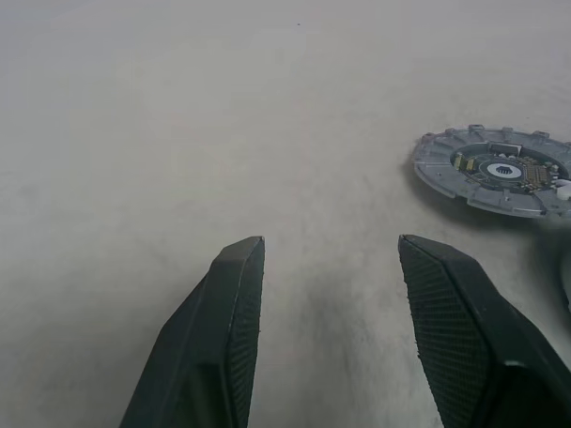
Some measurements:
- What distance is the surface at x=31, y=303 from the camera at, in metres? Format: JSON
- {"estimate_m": 0.125}
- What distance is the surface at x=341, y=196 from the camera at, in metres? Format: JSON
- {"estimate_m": 0.173}
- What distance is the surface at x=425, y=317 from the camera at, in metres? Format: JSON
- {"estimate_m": 0.080}
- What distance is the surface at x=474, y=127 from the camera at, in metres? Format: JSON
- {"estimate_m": 0.200}
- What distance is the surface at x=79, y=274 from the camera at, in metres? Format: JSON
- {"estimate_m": 0.135}
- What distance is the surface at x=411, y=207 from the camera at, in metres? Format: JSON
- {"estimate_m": 0.171}
